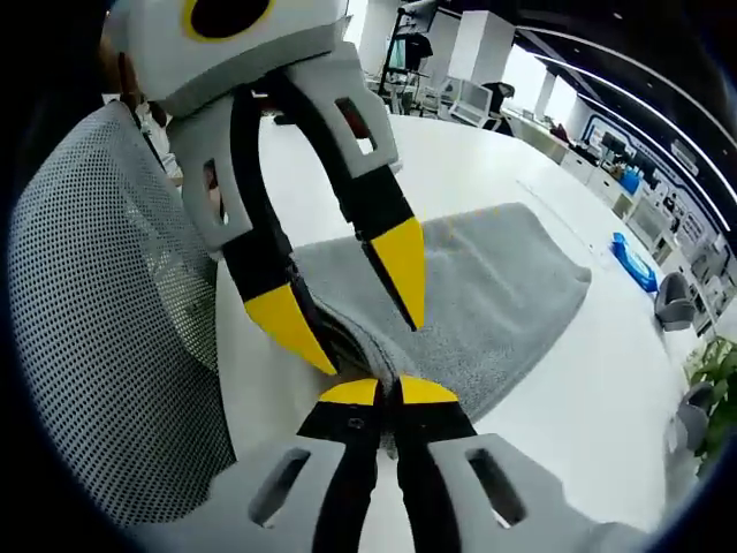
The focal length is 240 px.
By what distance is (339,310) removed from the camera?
0.183m

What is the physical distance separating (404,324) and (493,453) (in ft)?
0.464

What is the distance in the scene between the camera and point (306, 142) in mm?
425

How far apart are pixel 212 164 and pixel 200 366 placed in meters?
0.147

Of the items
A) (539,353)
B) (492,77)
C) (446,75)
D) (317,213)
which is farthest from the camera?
(446,75)

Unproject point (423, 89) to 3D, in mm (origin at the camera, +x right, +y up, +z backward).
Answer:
(714, 3092, -3320)

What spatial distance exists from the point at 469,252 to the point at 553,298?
11.9cm

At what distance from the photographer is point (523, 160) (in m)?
0.637

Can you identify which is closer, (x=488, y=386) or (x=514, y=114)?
(x=488, y=386)

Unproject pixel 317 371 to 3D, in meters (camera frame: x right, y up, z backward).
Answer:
(-0.045, -0.071, -0.153)

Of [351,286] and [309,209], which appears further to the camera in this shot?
[309,209]

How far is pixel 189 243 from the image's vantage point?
18.2 cm

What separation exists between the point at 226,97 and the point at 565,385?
31.2 cm

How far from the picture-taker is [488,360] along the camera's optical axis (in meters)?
0.173

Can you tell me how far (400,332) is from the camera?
0.181 m

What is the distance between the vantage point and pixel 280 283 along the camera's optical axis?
3.39 inches

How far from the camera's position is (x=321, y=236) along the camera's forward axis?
0.796 ft

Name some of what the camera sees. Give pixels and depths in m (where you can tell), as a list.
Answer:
- white table (599, 392)
- mesh-backed chair (104, 311)
- grey towel (495, 300): 0.218 m
